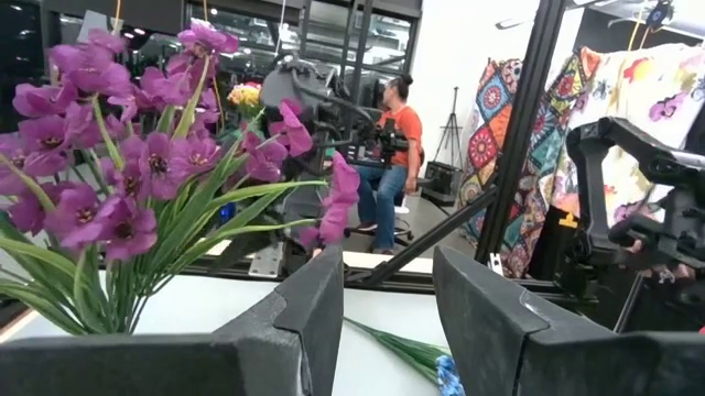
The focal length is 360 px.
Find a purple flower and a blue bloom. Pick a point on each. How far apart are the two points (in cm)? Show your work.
Purple flower: pixel (126, 221), depth ≈ 18.3 cm
Blue bloom: pixel (448, 380), depth ≈ 45.5 cm
Gap across the image ≈ 32.3 cm
Depth gap = 45.5 - 18.3 = 27.2 cm
Distance = sqrt(gap across the image^2 + depth gap^2) = sqrt(32.3^2 + 27.2^2) = 42.2 cm
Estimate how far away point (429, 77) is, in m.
4.690
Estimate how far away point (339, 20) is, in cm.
430.5
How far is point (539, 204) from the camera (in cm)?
277.9
